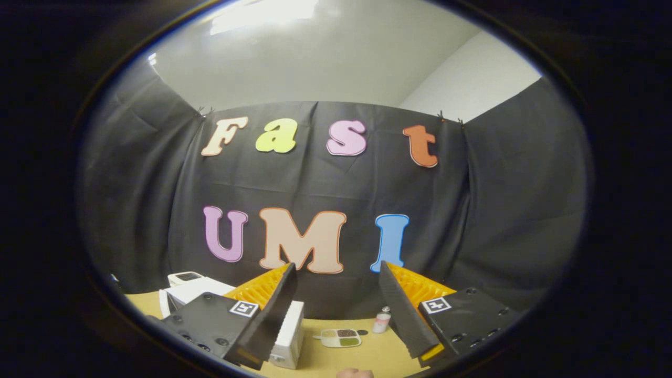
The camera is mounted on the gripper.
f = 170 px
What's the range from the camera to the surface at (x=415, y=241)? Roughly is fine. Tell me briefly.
About 676 millimeters.
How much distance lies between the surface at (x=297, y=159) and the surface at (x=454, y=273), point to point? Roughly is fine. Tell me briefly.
Around 1029 millimeters.
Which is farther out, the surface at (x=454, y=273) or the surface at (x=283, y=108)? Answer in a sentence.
It's the surface at (x=283, y=108).
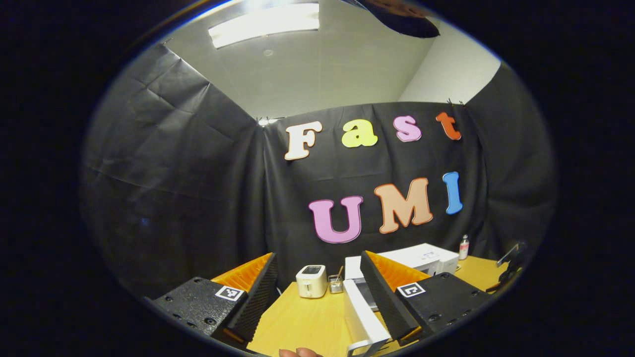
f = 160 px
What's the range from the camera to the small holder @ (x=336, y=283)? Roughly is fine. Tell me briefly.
About 636 millimeters.
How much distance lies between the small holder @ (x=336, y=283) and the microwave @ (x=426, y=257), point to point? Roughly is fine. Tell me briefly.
Around 466 millimeters.
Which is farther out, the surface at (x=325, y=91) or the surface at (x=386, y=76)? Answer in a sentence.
It's the surface at (x=325, y=91).
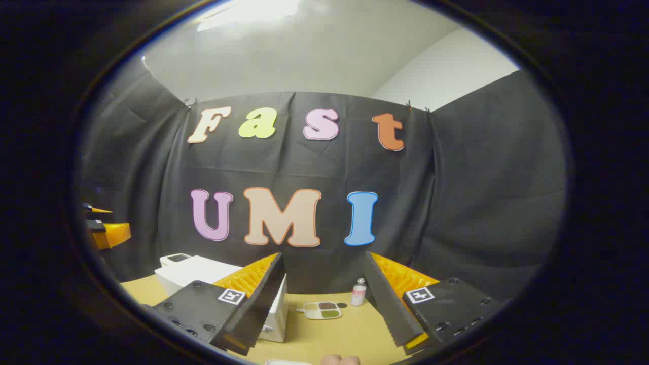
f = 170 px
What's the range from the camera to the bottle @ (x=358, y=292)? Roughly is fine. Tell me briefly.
About 551 millimeters.
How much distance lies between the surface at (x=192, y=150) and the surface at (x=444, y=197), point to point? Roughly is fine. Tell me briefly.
Around 1453 millimeters.
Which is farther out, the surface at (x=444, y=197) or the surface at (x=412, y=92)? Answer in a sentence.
It's the surface at (x=412, y=92).
